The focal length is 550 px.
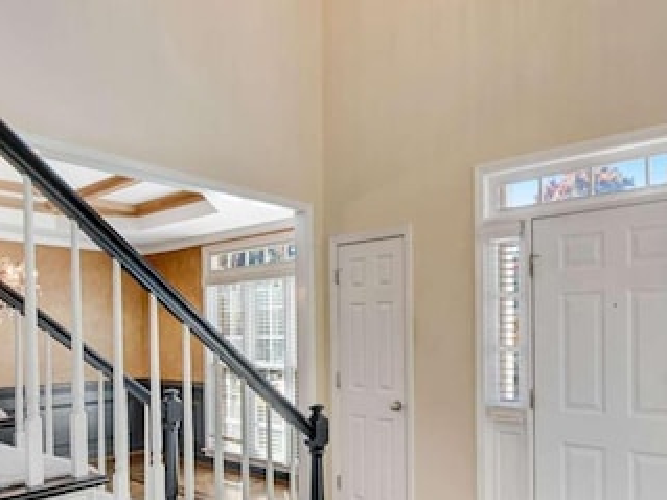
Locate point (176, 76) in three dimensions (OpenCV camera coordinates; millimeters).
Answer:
(-824, -943, 3419)

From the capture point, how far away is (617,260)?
254cm

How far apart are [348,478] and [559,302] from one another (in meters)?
1.97

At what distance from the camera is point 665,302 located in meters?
2.34

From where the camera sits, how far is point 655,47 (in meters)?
2.54

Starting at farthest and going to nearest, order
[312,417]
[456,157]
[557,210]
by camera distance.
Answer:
[456,157] → [557,210] → [312,417]

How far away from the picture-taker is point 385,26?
3.82 meters

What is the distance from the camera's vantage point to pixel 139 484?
4848 mm

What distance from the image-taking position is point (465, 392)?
10.2ft

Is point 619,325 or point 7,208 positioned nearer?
point 619,325

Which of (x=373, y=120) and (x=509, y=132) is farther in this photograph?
(x=373, y=120)

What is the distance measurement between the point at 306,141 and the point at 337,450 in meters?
2.19

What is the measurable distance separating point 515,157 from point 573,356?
116 cm

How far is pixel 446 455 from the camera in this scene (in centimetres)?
315

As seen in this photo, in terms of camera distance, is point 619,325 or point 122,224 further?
point 122,224

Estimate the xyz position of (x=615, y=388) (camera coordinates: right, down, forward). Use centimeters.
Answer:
(143, 69, 248)

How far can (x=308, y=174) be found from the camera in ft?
13.1

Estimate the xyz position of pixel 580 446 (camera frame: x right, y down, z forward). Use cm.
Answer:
(130, 103, 258)

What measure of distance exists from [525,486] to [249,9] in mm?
3379

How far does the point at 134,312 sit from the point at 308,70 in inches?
183

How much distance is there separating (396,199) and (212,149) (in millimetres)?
1142

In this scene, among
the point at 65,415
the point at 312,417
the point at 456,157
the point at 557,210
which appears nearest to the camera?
the point at 312,417

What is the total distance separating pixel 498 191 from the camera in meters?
3.14
